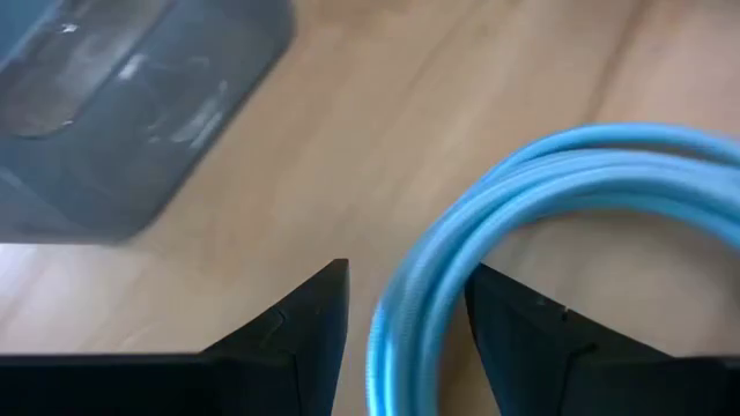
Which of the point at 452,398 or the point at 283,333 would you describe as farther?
the point at 452,398

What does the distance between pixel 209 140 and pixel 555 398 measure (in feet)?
0.431

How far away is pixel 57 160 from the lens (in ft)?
0.319

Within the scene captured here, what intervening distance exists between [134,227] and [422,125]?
0.109m

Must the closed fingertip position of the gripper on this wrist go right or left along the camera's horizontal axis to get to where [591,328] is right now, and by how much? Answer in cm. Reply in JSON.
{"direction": "right", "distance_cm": 2.9}

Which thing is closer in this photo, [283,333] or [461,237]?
[283,333]

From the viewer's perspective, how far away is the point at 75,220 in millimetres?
113

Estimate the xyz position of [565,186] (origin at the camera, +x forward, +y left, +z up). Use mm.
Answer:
(102, -53, 7)

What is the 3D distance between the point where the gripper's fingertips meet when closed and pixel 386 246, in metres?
0.018

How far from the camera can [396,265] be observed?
0.124 m

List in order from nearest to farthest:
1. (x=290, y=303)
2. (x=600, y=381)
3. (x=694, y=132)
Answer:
1. (x=600, y=381)
2. (x=290, y=303)
3. (x=694, y=132)

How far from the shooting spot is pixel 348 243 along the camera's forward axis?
0.417 ft

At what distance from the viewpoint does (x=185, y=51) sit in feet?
0.360

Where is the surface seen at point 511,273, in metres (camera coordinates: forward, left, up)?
(0.116, -0.043, -0.019)

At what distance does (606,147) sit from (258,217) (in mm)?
116

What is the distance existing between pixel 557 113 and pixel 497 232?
5.7 cm

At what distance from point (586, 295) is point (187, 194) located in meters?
0.139

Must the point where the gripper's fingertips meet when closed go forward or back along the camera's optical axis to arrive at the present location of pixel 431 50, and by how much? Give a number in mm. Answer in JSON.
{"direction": "forward", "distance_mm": 30}

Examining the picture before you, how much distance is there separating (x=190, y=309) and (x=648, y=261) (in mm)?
148

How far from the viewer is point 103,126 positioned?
4.02 inches

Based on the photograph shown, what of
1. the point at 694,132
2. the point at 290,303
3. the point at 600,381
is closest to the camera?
the point at 600,381

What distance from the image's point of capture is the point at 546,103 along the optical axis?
0.130 m

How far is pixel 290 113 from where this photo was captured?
0.140 meters

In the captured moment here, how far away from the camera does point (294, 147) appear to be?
13.7 cm

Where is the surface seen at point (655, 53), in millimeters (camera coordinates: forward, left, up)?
(129, -98, 55)

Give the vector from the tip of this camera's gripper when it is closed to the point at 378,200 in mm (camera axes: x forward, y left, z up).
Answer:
(20, 8, 23)
